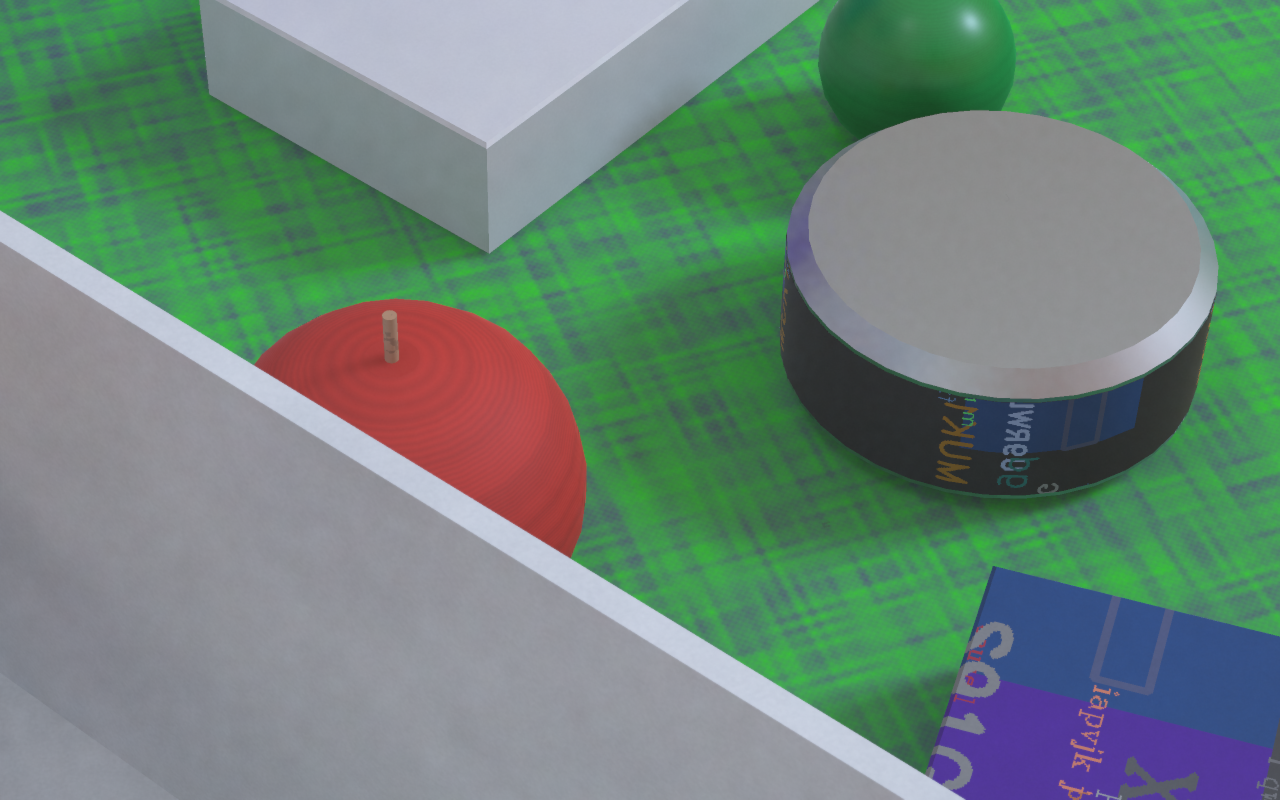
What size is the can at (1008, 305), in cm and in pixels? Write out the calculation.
Actual size ≈ 8.3 cm
Edges: (783, 274), (1207, 334)
Size in the image = √((1207 − 783)² + (334 − 274)²) = 428 px
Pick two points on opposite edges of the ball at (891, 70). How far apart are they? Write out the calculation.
Actual size ≈ 4.2 cm
Edges: (819, 70), (1014, 70)
Size in the image = 1014 − 819 = 195 px
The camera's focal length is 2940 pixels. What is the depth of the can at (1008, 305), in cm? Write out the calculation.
Depth = focal length × actual size ÷ size in the image = 2940 × 8.3 ÷ 428 = 57.0 cm
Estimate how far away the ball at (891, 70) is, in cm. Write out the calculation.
Depth = focal length × actual size ÷ size in the image = 2940 × 4.2 ÷ 195 = 63.3 cm
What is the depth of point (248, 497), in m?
0.436
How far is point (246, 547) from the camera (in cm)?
44.5
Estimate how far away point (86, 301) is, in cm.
43.5
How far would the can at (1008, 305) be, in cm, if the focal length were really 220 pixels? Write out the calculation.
Depth = focal length × actual size ÷ size in the image = 220 × 8.3 ÷ 428 = 4.3 cm
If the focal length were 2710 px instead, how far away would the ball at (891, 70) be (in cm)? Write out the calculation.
Depth = focal length × actual size ÷ size in the image = 2710 × 4.2 ÷ 195 = 58.4 cm
